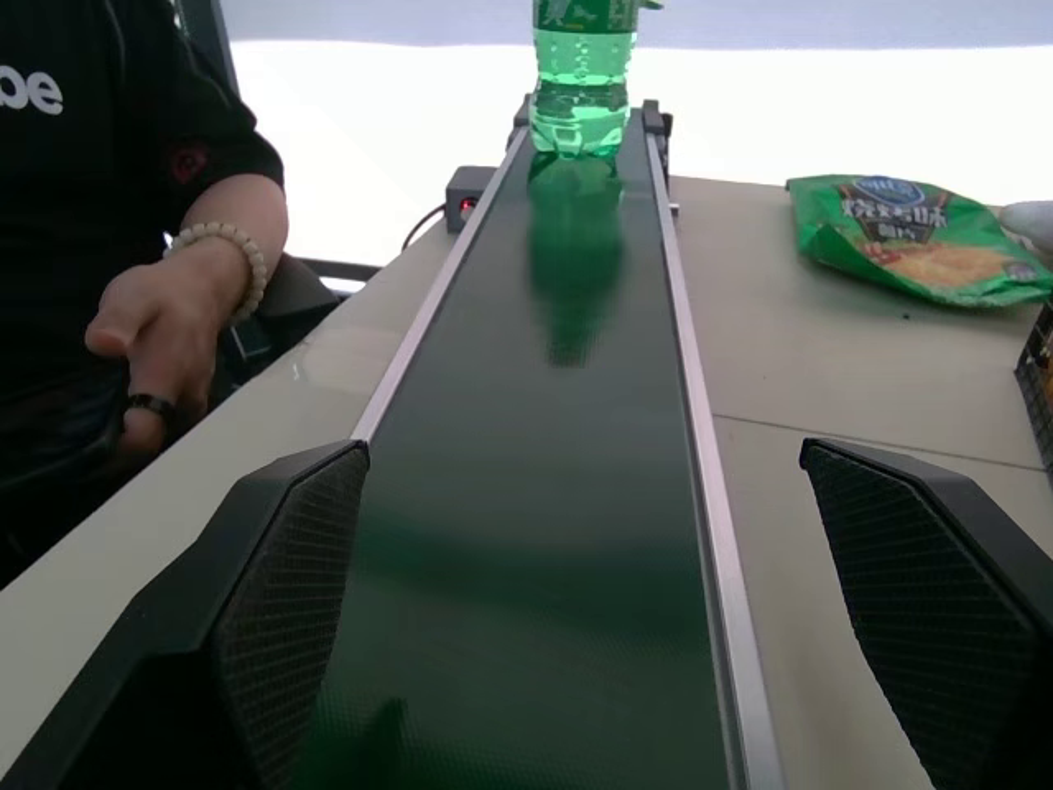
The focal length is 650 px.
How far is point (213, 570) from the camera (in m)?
0.063
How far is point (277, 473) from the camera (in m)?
0.080
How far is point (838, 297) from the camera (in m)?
0.395
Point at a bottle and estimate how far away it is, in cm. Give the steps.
Pixel: (583, 37)
Edge pixels: (540, 78), (626, 79)
Size in the image = sqrt((626 - 540)^2 + (79 - 78)^2) = 86 px
Physical size: about 4.9 cm
Depth = focal length * physical size / size in the image = 650 * 4.9 / 86 = 37.0 cm
